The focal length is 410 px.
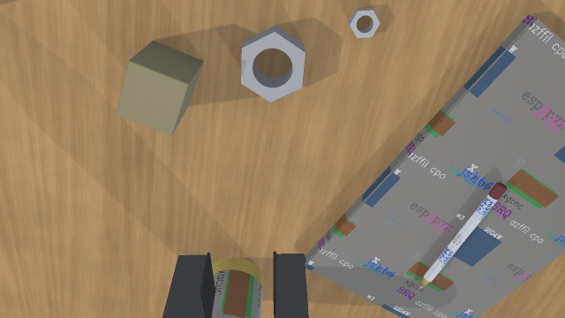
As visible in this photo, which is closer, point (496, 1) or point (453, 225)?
point (496, 1)

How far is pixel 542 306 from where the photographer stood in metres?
0.383

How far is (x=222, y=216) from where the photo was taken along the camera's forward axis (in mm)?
337

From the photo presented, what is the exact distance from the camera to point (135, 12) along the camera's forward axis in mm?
260

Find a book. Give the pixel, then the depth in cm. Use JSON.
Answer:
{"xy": [451, 184], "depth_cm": 30.7}

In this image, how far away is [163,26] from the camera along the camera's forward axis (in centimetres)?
26.4

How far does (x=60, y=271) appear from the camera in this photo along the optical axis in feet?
1.211

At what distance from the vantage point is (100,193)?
1.075ft

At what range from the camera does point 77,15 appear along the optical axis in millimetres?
262

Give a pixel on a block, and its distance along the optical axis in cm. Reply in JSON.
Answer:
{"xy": [158, 87], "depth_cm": 23.4}

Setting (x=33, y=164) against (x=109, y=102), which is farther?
(x=33, y=164)

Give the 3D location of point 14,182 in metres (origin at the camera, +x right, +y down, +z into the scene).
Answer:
(-0.209, 0.018, 0.324)

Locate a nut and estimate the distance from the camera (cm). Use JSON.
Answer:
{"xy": [269, 83], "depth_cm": 26.8}

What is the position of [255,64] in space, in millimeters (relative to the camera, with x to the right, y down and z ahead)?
(-18, -62, 274)

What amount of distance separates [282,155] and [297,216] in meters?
0.058

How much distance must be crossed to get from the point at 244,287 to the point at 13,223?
0.198 m

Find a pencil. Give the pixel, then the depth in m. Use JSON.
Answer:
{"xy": [464, 232], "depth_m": 0.320}

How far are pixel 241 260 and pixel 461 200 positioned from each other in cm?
18.4

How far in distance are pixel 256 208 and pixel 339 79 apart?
122 mm

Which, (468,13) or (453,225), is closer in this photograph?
(468,13)

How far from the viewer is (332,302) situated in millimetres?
383
